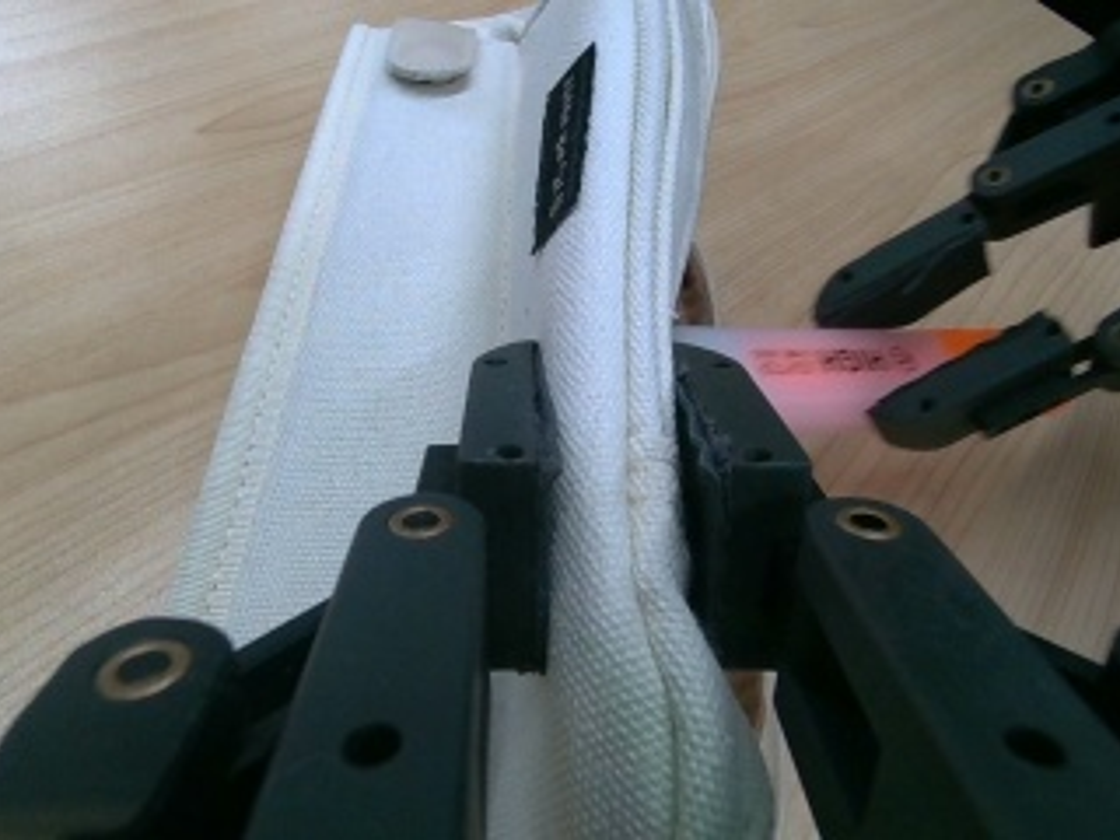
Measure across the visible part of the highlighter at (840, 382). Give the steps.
Real size ≈ 2.3 cm
Opposite edges: (840, 330), (840, 428)
Size in the image = 428 - 330 = 98 px
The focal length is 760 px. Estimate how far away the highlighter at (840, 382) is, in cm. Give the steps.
Distance from the camera = focal length · real size / size in the image = 760 · 2.3 / 98 = 17.8 cm
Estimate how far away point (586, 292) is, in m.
0.11
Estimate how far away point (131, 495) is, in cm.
15.5
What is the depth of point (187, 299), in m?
0.18
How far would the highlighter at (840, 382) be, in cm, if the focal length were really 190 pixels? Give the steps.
Distance from the camera = focal length · real size / size in the image = 190 · 2.3 / 98 = 4.5 cm
